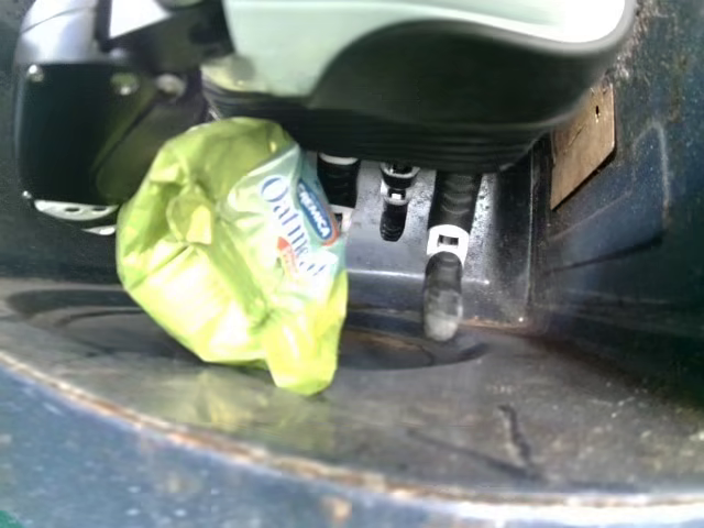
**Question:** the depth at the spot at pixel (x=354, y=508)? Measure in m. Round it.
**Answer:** Maybe 0.04 m.

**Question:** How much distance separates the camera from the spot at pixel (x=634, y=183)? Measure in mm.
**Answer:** I'd say 112 mm.

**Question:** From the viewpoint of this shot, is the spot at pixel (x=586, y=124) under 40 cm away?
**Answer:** yes

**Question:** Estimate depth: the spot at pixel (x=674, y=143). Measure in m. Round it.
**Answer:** That's 0.08 m.

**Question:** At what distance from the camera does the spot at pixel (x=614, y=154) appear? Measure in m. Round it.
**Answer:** That's 0.13 m.

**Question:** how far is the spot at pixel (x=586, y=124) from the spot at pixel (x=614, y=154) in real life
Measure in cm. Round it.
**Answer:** Approximately 4 cm.

